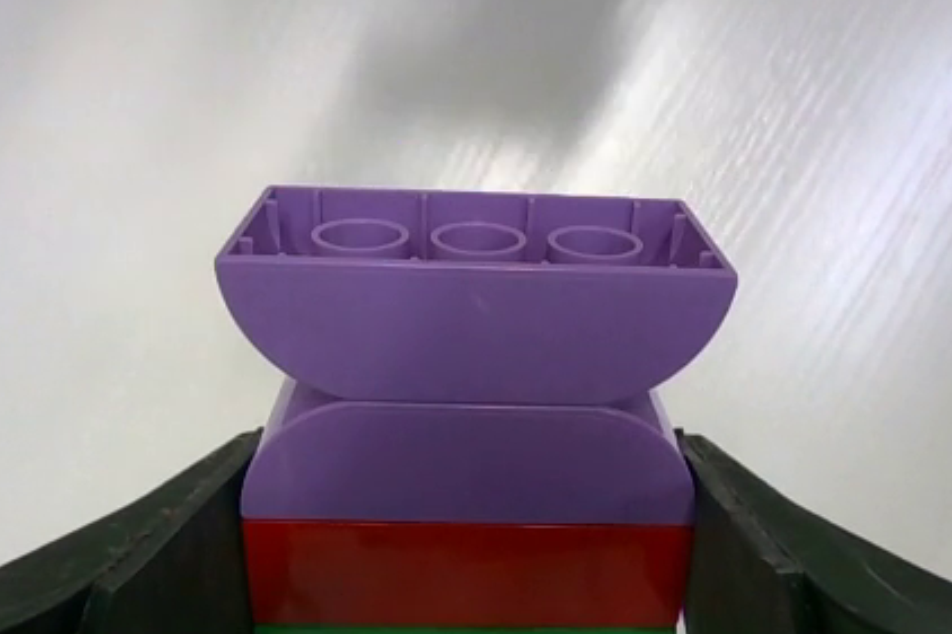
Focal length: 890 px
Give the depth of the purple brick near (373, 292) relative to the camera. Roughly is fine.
11 centimeters
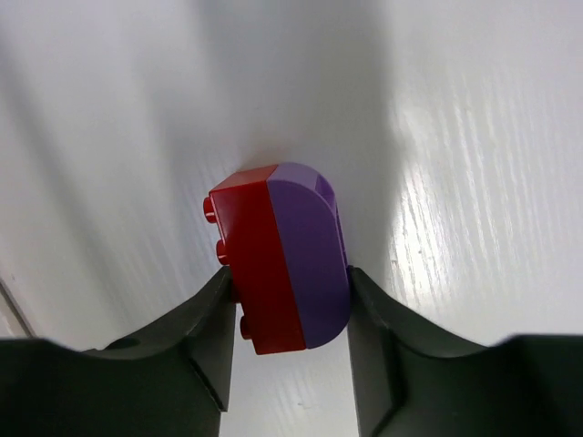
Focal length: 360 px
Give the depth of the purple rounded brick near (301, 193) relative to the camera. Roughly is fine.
11 centimeters
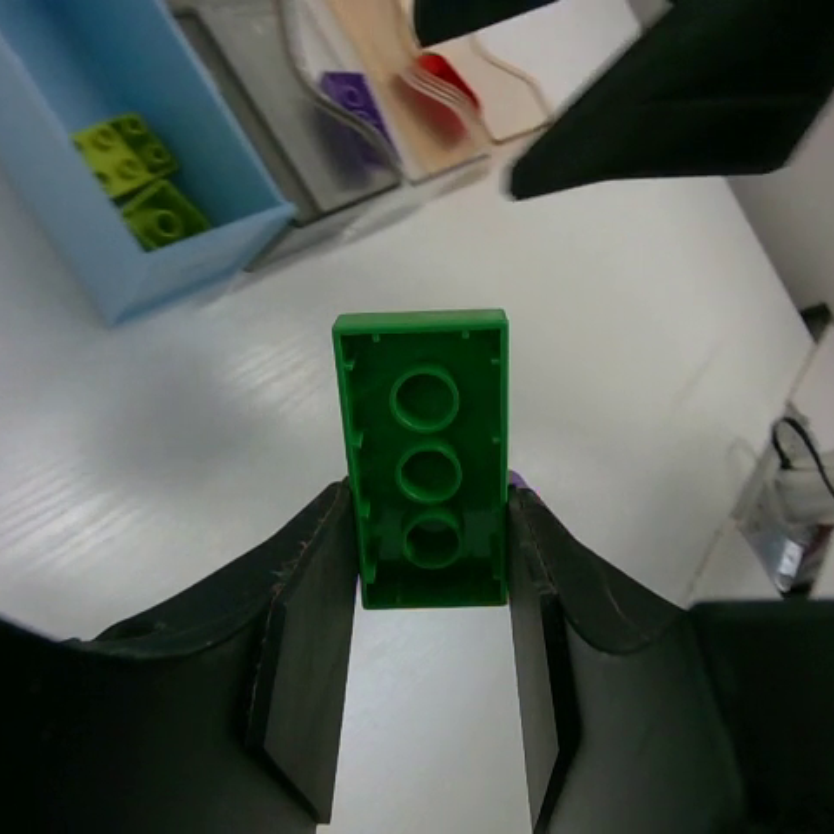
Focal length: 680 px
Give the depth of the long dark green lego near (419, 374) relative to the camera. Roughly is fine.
13 centimeters
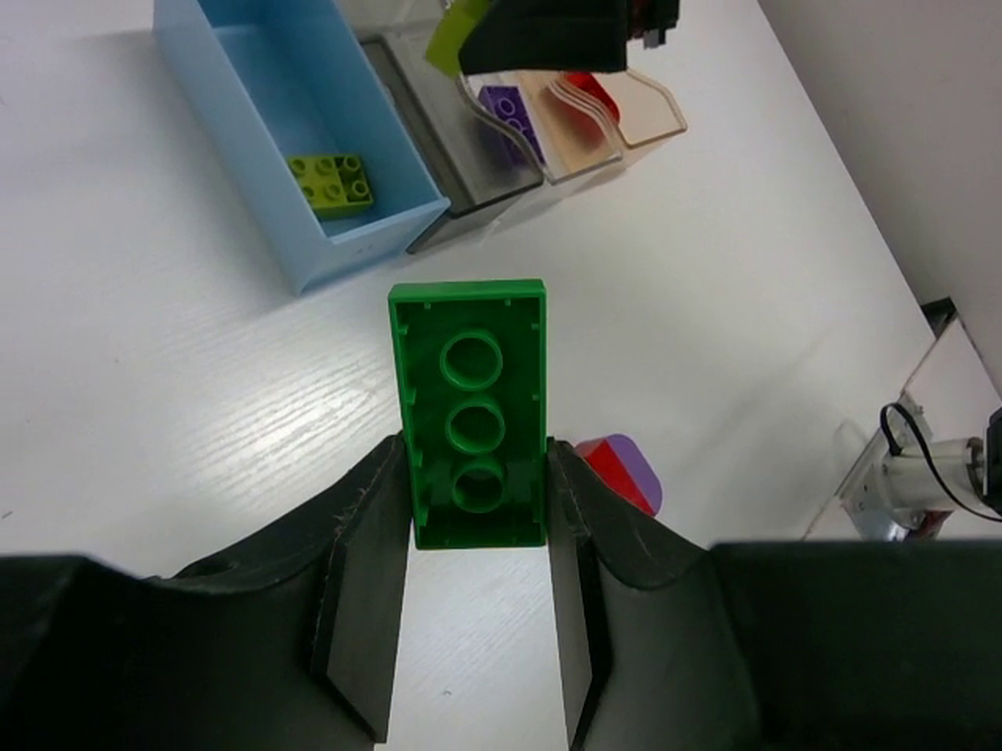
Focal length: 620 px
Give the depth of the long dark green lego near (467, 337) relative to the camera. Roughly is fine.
13 centimeters
